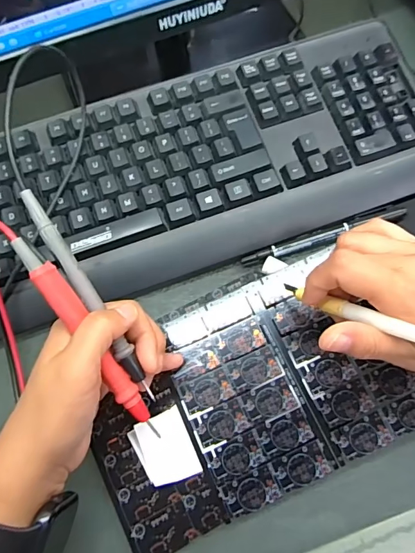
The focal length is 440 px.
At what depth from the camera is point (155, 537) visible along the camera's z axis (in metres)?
0.281

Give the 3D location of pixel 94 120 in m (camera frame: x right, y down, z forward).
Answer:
(-0.091, -0.126, 0.360)

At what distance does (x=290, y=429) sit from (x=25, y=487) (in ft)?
0.550

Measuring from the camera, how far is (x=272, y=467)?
0.955 feet

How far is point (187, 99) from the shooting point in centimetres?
36.7

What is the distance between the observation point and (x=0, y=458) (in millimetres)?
236

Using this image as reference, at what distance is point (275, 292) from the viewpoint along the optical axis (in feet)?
1.088

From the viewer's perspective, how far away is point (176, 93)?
1.205ft

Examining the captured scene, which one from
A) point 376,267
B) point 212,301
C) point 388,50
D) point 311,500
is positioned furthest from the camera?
point 388,50

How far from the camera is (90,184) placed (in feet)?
1.137

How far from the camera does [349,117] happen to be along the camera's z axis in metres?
0.361

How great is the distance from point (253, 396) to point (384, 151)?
22.1 centimetres

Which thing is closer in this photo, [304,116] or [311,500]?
[311,500]

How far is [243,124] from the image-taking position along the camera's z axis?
35.9 cm

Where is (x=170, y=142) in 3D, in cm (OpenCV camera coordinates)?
(-2.9, -10.7, 35.4)

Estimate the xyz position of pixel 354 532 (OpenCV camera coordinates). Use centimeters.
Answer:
(9.9, 17.3, 28.8)

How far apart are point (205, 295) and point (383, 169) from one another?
17.7 centimetres

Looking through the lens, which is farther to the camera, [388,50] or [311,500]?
[388,50]

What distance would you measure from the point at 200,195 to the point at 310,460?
20.8 centimetres

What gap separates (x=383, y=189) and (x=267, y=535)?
0.273 meters

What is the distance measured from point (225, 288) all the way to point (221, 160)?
0.335 ft

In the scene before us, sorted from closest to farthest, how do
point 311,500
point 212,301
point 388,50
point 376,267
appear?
point 376,267 → point 311,500 → point 212,301 → point 388,50

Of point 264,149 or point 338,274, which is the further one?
point 264,149
